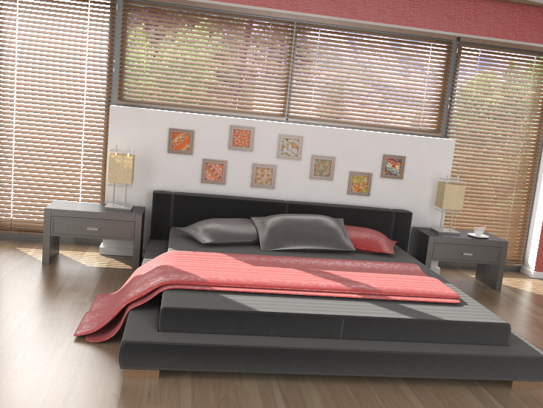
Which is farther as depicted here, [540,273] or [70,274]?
[540,273]

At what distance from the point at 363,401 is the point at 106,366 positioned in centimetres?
125

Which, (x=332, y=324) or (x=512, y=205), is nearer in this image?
(x=332, y=324)

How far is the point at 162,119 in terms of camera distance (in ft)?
17.4

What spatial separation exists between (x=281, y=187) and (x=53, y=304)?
85.5 inches

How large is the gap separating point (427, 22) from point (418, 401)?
3544mm

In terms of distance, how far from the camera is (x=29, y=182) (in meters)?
5.53

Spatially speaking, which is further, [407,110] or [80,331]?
[407,110]

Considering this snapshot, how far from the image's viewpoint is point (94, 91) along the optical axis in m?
5.47

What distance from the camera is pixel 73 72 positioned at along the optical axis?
542 centimetres

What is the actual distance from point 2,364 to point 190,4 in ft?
11.1

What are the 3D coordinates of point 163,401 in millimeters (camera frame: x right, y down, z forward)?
(-472, 866, 2866)

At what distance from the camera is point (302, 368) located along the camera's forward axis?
3157 millimetres

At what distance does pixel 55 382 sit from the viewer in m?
2.96

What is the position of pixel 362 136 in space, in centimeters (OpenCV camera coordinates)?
(77, -57, 552)

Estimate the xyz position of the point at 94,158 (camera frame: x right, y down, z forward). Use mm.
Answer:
(-1475, -378, 5561)

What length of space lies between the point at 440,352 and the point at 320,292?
737 mm

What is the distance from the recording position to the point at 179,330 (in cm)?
321

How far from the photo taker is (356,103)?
5748 millimetres

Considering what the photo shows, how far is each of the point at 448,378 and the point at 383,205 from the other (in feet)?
8.27

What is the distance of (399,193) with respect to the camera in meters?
5.64

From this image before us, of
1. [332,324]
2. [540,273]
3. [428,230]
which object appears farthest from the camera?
[540,273]

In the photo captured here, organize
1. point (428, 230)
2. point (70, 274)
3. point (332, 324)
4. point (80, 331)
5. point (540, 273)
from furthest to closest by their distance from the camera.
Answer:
point (540, 273)
point (428, 230)
point (70, 274)
point (80, 331)
point (332, 324)
